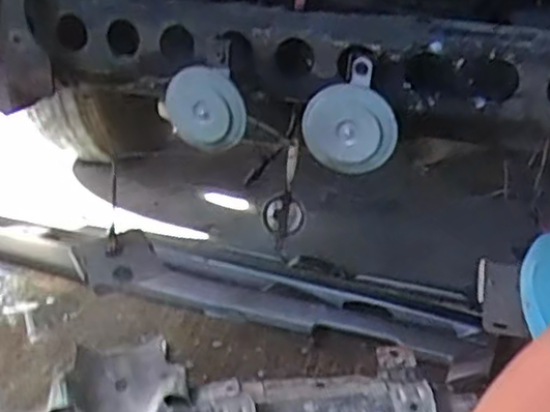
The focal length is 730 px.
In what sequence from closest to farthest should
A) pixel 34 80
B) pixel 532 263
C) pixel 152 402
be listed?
1. pixel 532 263
2. pixel 152 402
3. pixel 34 80

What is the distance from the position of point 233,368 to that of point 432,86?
59.2 centimetres

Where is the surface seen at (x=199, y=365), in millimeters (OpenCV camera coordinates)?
(-124, 263, 1192)

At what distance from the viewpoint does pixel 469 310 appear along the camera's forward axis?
1351 mm

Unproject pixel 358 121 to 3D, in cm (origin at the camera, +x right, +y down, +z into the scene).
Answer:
(9.5, -9.6, 83.2)

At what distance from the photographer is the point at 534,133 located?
89.7 cm

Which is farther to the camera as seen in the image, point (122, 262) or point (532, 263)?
point (122, 262)

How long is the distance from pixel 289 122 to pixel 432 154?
1.586 ft

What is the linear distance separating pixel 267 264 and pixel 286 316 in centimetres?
19.2

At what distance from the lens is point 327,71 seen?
2.989ft

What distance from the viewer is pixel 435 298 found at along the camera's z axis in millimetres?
1393

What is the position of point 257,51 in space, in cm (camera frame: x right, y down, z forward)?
(-2.3, -20.3, 95.2)

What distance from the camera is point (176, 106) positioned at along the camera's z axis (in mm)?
864

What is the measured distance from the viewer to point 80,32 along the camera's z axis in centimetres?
99.6

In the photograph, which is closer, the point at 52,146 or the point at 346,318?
the point at 346,318

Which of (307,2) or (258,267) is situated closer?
(307,2)

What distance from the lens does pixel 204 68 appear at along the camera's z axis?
85.4 cm

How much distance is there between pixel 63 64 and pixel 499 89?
590 mm

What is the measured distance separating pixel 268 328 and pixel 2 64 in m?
0.613

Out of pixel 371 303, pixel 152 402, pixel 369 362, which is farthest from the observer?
pixel 371 303

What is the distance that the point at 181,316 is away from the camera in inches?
52.64

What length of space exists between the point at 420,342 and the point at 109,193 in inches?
35.38

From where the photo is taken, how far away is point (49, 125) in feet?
6.254
